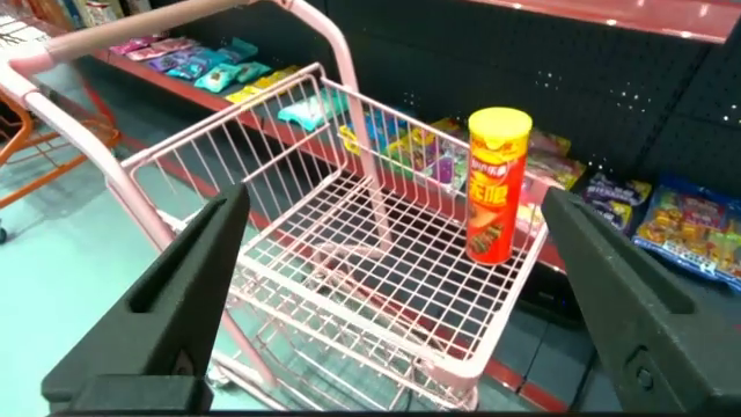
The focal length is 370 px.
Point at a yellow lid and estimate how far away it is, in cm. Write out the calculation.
Location: (500, 124)
Endpoints: (469, 128), (532, 124)
Size in pixels = √((532 − 469)² + (128 − 124)²) = 63 px
Physical size ≈ 6.9 cm
Depth = focal length × physical size / size in pixels = 370 × 6.9 / 63 = 40.5 cm
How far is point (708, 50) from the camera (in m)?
0.631
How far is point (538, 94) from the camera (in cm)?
84.4
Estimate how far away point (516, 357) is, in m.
0.954
